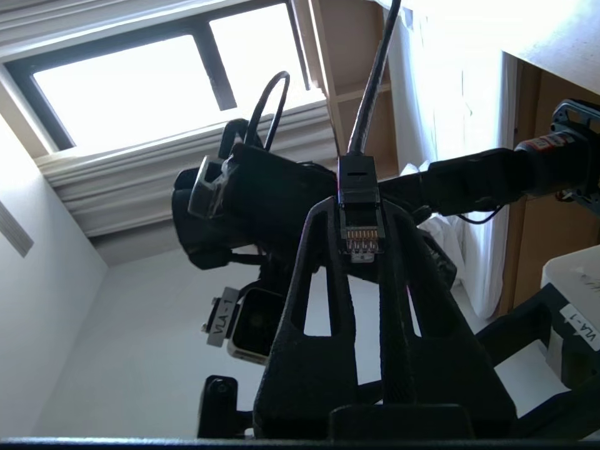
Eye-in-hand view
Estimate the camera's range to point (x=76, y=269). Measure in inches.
About 103.3 inches

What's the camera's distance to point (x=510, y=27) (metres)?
About 0.587 metres

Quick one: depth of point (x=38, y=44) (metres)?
About 2.122 metres

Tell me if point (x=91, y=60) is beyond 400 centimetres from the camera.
No

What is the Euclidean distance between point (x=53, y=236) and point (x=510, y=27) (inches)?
About 103.5 inches

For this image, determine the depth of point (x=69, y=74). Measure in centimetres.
About 239.0 centimetres

